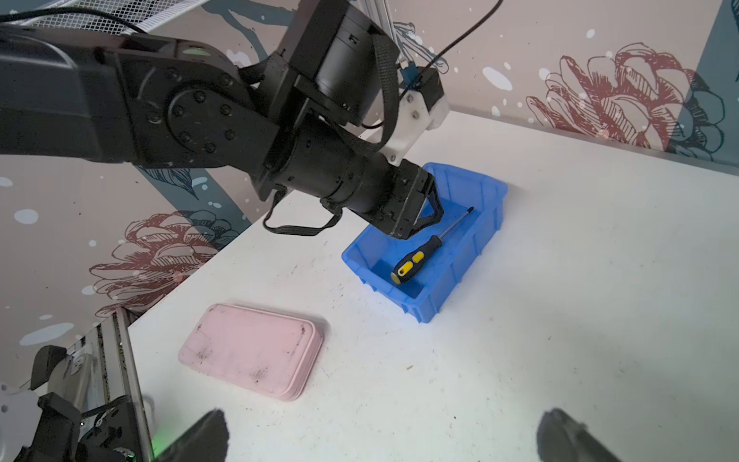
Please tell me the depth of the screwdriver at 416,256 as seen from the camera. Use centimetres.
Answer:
Somewhere near 41.4 centimetres.
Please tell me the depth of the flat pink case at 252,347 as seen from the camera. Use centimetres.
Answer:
Somewhere near 40.9 centimetres.
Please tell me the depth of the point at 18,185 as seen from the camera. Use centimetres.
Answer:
Somewhere near 48.2 centimetres.
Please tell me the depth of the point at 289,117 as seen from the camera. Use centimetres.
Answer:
Somewhere near 22.1 centimetres.
